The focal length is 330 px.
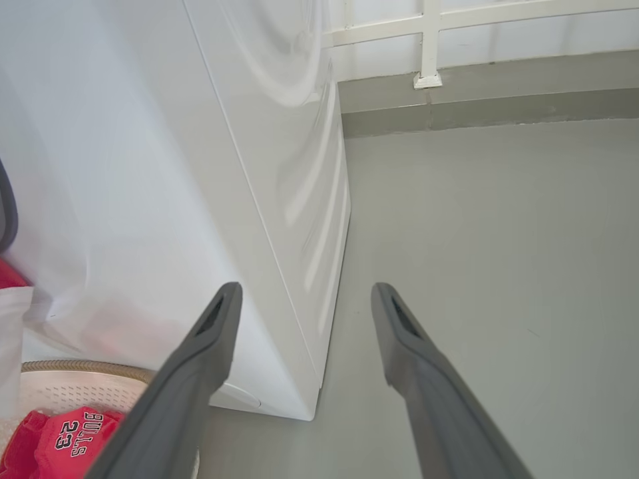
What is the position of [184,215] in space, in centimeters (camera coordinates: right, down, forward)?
(-7.4, -1.3, 17.2)

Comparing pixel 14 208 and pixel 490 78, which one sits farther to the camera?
pixel 490 78

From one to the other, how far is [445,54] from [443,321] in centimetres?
89.3

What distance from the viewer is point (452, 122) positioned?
902 mm

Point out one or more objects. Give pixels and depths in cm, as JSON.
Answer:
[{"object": "cream basket", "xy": [70, 370], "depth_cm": 37.6}, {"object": "low wall ledge", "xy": [502, 100], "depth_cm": 86.1}]

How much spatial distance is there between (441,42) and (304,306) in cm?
100.5

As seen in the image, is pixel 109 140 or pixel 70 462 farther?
pixel 70 462

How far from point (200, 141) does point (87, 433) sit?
44.3 centimetres

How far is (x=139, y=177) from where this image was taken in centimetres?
15.7

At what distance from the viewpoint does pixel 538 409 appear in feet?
1.30

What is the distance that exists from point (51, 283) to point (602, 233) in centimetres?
80.3

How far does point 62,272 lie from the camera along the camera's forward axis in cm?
27.1

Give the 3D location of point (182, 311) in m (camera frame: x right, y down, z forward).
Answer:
(-0.108, 0.057, 0.247)

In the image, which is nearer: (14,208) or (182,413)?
(182,413)

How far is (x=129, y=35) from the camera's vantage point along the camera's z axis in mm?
116

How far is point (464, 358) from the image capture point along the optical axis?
0.45 m

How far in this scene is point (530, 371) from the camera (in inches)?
16.91

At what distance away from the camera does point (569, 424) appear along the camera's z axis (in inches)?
14.87
